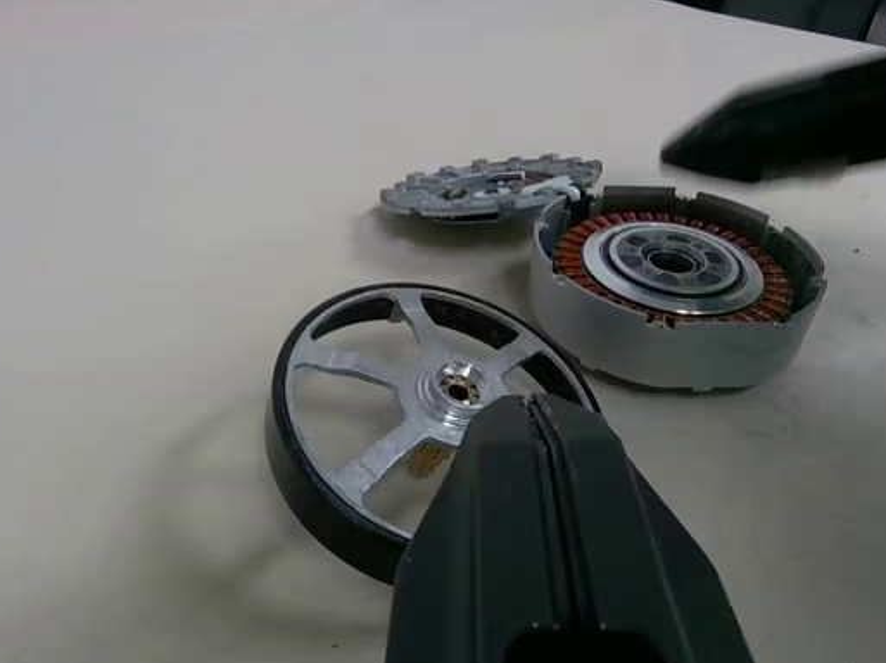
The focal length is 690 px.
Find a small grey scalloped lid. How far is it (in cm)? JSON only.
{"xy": [484, 189], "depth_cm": 24.9}
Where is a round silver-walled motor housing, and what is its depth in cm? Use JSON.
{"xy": [672, 282], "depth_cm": 20.0}
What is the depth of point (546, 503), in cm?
6.7
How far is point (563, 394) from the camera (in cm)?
16.3
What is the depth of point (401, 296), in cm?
17.2
